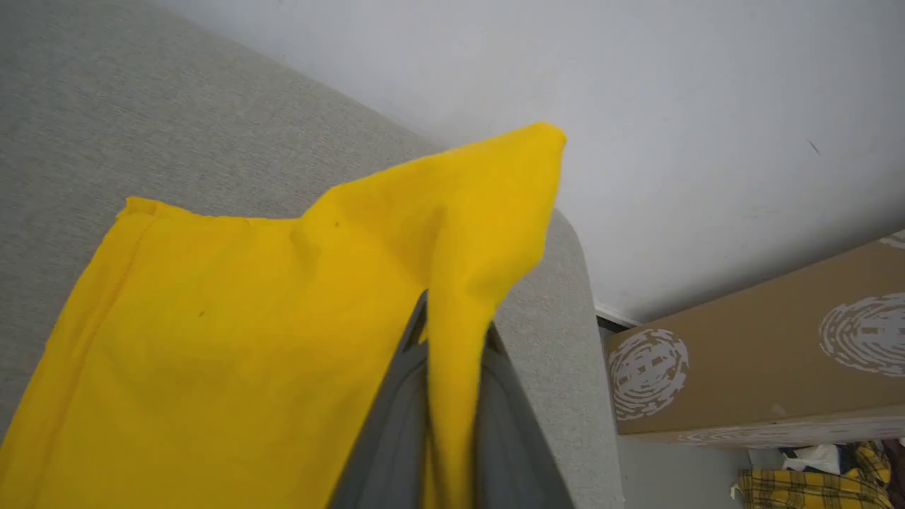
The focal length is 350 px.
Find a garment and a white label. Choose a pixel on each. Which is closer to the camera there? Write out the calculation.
Garment: at (230, 324), depth ≈ 17.0 cm
White label: at (648, 361), depth ≈ 77.3 cm
Compare the depths: 17.0 < 77.3
Answer: garment
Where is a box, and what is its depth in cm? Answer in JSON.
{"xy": [768, 368], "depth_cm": 59.0}
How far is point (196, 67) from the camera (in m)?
0.28
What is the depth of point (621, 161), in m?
0.53
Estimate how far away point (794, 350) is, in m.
0.57
